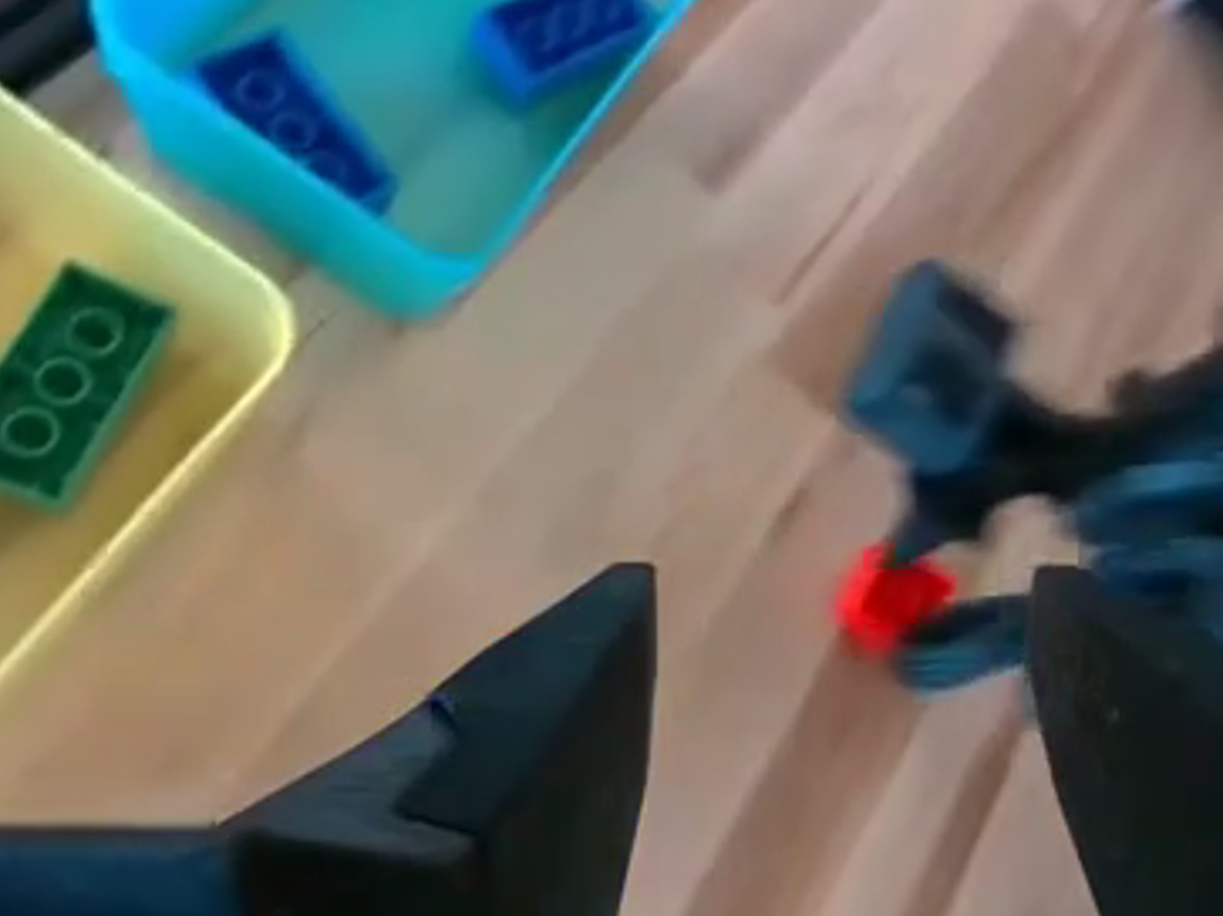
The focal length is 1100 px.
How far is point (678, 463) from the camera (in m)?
0.393
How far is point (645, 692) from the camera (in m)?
0.097
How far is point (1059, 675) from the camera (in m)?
0.099
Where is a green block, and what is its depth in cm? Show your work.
Position in the image: (38, 422)
Opposite edges: (0, 487), (123, 286)
Apparent size = √((123 - 0)² + (487 - 286)²) = 236 px
Real size ≈ 6.3 cm
Distance from the camera = focal length · real size / apparent size = 1100 · 6.3 / 236 = 29.4 cm
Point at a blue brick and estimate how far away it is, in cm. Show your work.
Position in the image: (257, 79)
Opposite edges: (231, 49), (386, 204)
Apparent size = √((386 - 231)² + (204 - 49)²) = 219 px
Real size ≈ 6.6 cm
Distance from the camera = focal length · real size / apparent size = 1100 · 6.6 / 219 = 33.2 cm
